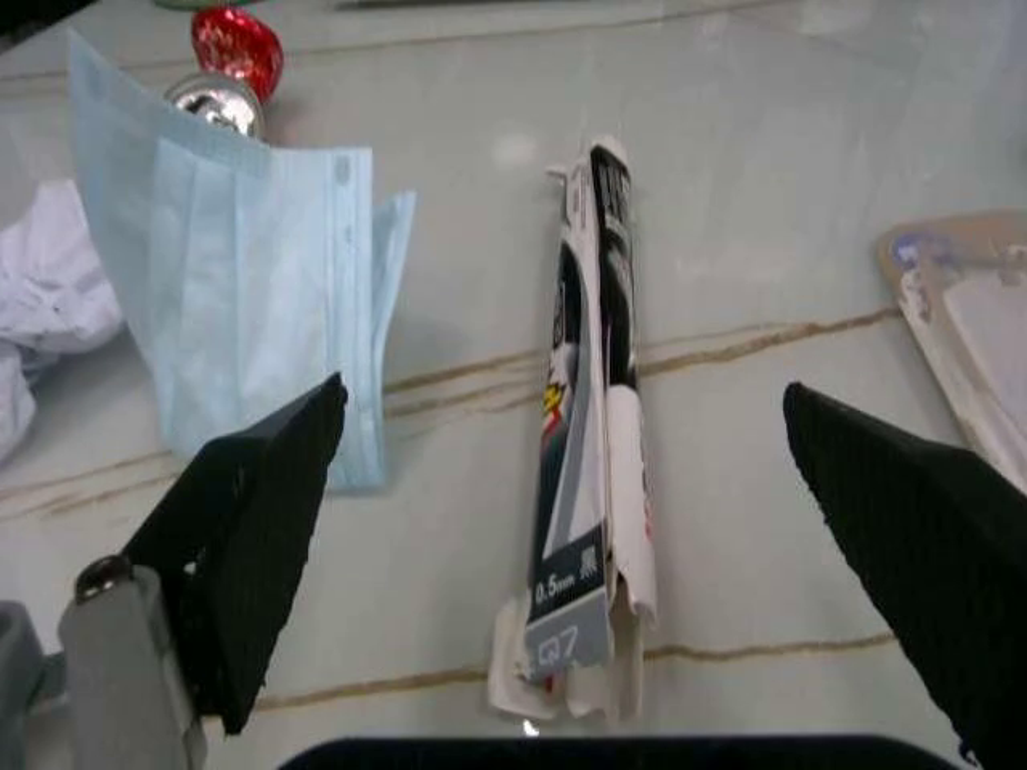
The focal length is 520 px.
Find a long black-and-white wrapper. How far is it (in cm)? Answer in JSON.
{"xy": [594, 400], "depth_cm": 14.6}
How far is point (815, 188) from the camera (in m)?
0.250
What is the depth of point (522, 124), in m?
0.312
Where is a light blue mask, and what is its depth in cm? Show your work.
Position in the image: (227, 271)
Opposite edges: (97, 249), (398, 283)
Size in the image = sqrt((398 - 97)^2 + (283 - 249)^2) = 303 px
Physical size: about 10.1 cm
Depth = focal length * physical size / size in the image = 520 * 10.1 / 303 = 17.3 cm
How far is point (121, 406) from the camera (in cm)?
20.1
